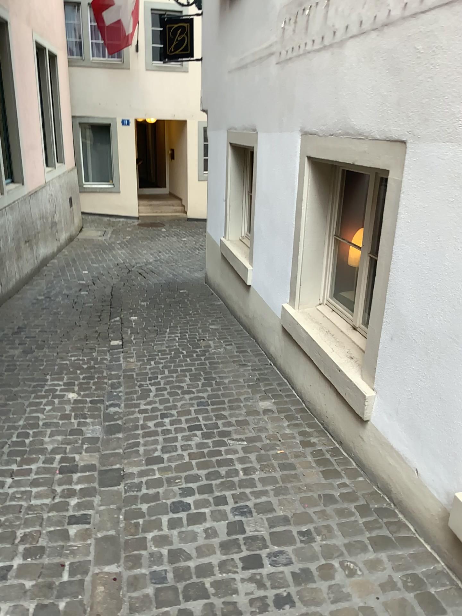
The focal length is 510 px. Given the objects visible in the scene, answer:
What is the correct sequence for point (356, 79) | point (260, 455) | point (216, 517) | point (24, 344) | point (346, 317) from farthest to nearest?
1. point (24, 344)
2. point (346, 317)
3. point (260, 455)
4. point (356, 79)
5. point (216, 517)

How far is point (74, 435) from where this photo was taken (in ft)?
9.68

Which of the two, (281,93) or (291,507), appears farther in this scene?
(281,93)

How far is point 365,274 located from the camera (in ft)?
10.3

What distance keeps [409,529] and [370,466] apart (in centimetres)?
39

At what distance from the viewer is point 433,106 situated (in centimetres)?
190

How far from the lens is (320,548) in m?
2.05

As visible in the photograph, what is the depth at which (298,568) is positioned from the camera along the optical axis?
196 centimetres

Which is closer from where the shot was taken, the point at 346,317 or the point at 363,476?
the point at 363,476

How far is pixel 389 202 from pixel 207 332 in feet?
9.02

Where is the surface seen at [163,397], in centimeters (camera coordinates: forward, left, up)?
(346, 45, -65)

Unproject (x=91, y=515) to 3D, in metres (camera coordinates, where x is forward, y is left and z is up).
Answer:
(2.27, 0.62, -0.95)

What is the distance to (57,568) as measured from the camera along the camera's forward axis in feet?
6.48

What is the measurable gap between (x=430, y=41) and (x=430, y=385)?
1304mm

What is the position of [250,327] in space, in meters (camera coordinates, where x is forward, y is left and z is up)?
(4.68, -0.19, -0.24)

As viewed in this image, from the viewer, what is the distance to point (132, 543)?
2102 millimetres

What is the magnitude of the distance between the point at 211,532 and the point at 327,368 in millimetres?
1201

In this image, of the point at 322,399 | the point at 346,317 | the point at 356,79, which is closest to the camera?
the point at 356,79

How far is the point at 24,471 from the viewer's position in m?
2.58

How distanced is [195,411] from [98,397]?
70 centimetres

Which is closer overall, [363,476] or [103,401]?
[363,476]

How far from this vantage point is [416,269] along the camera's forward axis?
2.09m

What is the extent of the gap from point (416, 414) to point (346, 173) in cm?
183
